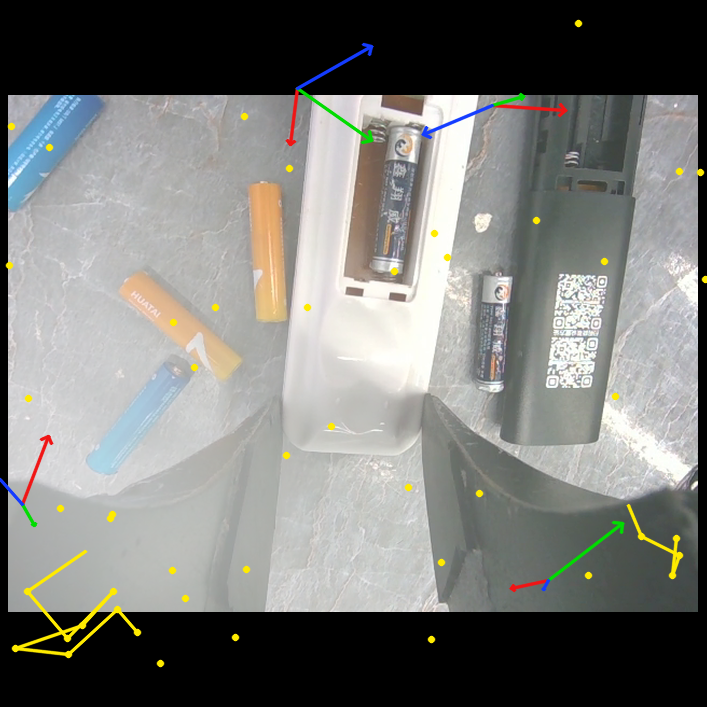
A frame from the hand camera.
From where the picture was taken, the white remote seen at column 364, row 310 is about 13 cm away.
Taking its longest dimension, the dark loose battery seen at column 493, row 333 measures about 4 cm.
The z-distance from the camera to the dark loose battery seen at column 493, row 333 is 15 cm.
